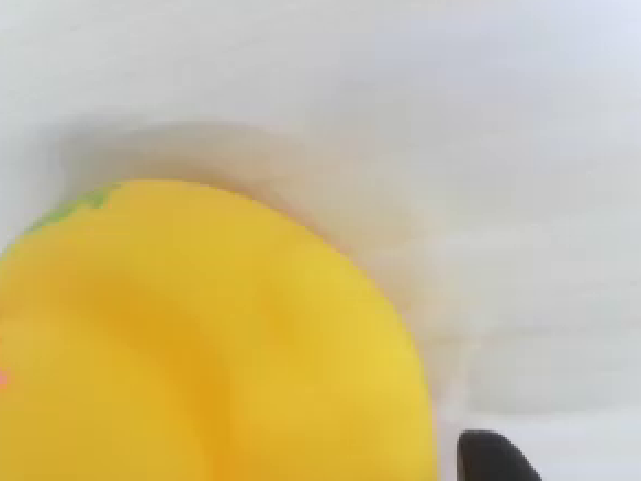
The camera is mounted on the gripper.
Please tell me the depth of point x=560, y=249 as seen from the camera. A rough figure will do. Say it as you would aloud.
Twelve centimetres
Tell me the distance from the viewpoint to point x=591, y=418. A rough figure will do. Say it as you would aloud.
Twelve centimetres
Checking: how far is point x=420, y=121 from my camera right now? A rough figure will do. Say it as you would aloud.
Twelve centimetres
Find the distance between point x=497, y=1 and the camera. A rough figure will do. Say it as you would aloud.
Eleven centimetres
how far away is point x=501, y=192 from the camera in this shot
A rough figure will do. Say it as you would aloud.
Twelve centimetres
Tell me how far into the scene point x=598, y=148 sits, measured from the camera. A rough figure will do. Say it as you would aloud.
Eleven centimetres
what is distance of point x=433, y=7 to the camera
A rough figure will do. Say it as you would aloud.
Eleven centimetres
